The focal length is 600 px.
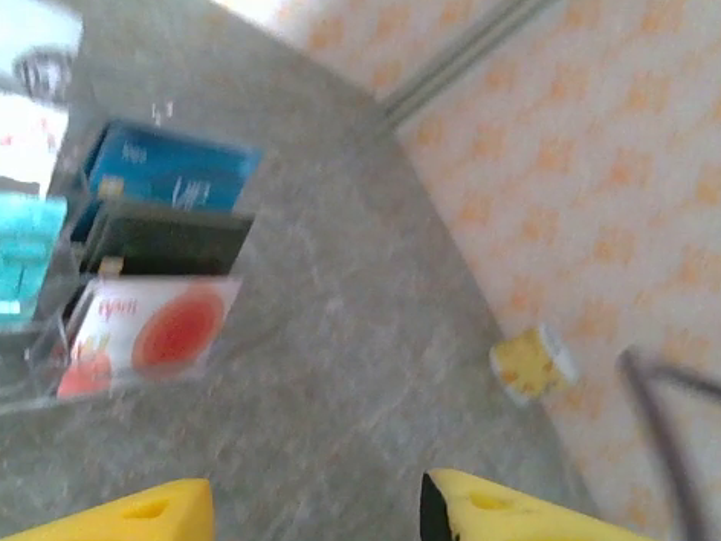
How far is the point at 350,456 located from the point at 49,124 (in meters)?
0.273

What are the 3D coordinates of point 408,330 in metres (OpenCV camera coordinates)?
(0.043, 0.056, 0.558)

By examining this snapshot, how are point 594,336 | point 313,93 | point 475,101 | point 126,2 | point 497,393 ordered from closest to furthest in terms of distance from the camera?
point 126,2 → point 497,393 → point 313,93 → point 594,336 → point 475,101

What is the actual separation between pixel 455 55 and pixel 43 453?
0.785 meters

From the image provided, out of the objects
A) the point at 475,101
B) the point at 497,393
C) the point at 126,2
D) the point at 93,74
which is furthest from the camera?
the point at 475,101

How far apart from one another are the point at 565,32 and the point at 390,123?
255mm

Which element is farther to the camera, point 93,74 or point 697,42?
point 697,42

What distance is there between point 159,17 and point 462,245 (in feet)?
1.666

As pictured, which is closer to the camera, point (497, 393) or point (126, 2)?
point (126, 2)

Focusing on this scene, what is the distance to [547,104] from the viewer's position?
0.816 meters

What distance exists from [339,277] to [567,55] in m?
0.501

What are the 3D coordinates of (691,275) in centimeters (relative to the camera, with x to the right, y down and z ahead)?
(37.0, 0.6, 70.3)

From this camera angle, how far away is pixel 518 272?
814mm

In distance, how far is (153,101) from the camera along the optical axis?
43.3 cm

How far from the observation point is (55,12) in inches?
8.00

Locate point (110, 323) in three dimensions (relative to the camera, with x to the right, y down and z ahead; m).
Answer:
(-0.106, 0.022, 0.246)

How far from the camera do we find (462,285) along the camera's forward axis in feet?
2.427

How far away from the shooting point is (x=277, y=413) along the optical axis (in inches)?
14.04

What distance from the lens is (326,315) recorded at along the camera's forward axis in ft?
1.502

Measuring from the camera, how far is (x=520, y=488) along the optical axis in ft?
1.841

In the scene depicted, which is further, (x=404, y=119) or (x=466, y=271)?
(x=404, y=119)

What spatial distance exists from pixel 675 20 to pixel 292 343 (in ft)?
2.088

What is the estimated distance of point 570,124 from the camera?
2.615ft
